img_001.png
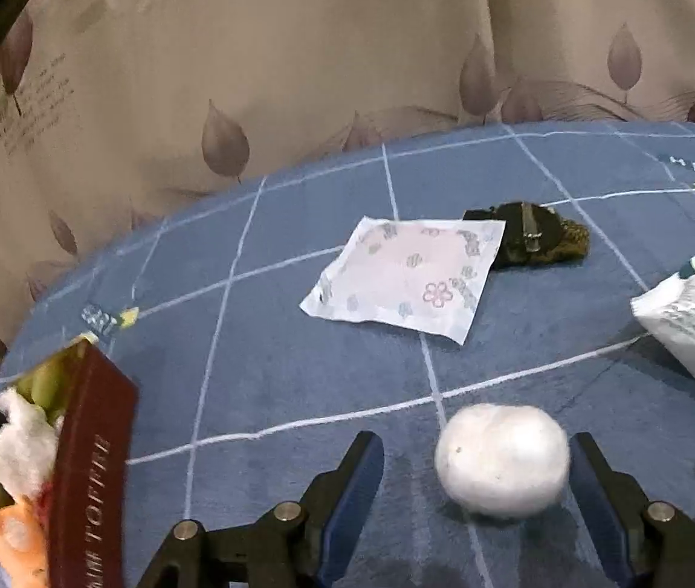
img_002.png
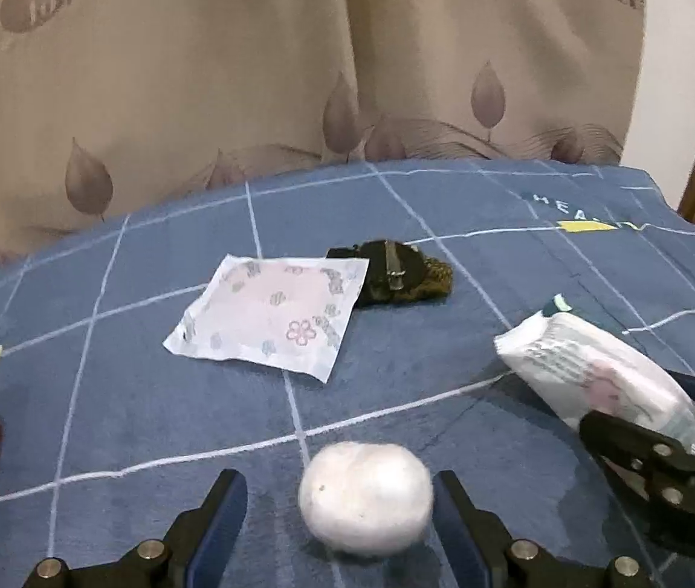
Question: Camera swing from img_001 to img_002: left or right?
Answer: right

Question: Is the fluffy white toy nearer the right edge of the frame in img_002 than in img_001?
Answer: no

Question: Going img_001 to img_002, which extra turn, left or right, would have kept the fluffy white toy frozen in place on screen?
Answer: left

